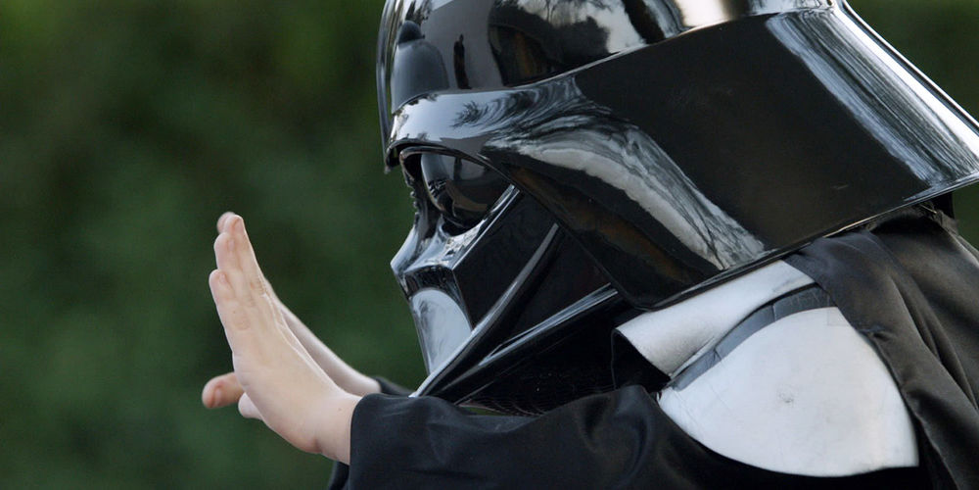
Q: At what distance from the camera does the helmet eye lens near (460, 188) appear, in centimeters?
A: It's about 123.0 centimeters away.
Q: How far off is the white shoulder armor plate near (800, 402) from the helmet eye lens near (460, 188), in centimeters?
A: Estimated: 28.8 centimeters.
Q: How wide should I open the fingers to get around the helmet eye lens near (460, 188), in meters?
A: Looks like 0.054 meters.
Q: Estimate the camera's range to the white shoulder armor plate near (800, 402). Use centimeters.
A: About 104.9 centimeters.
